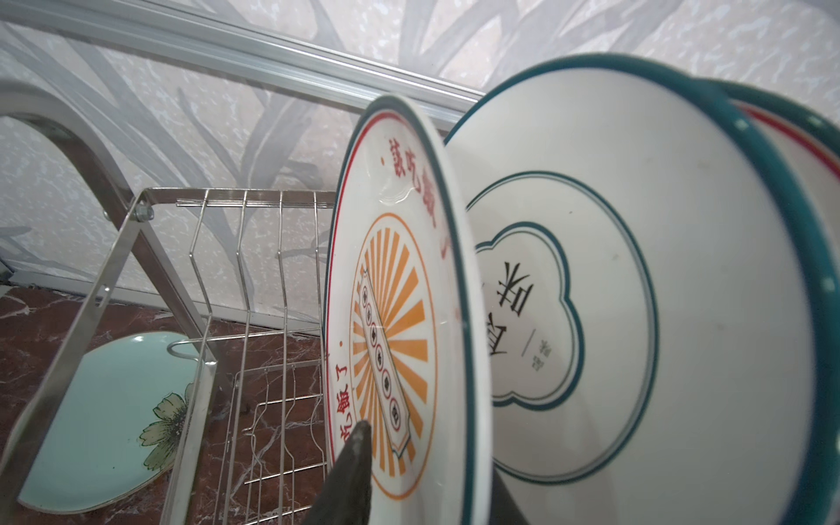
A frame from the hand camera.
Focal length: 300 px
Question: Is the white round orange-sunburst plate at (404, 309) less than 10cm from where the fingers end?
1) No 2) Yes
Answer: 2) Yes

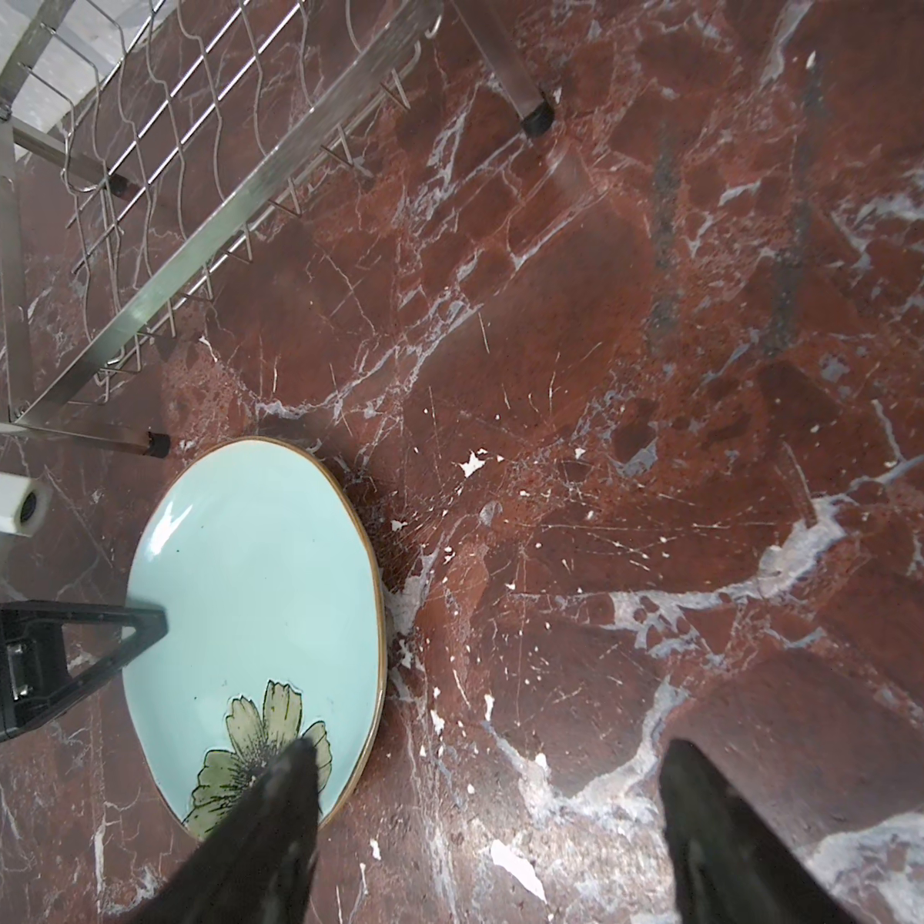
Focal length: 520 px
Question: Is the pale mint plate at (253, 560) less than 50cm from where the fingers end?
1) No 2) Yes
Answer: 2) Yes

